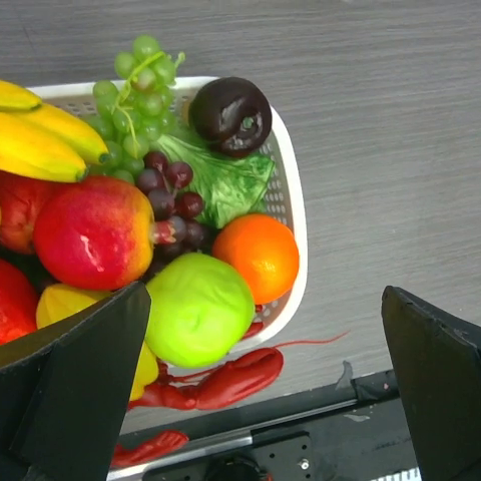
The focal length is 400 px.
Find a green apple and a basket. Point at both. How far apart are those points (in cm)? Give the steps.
Green apple: at (201, 311), depth ≈ 25.0 cm
Basket: at (285, 197), depth ≈ 36.0 cm
Difference across the image ≈ 10.1 cm
Depth difference = 36.0 - 25.0 = 11.0 cm
Straight-line distance = sqrt(difference across the image^2 + depth difference^2) = sqrt(10.1^2 + 11.0^2) = 14.9 cm
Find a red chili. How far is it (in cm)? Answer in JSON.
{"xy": [168, 441], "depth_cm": 28.2}
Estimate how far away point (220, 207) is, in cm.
32.4
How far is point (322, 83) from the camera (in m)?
0.432
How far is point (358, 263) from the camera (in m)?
0.467
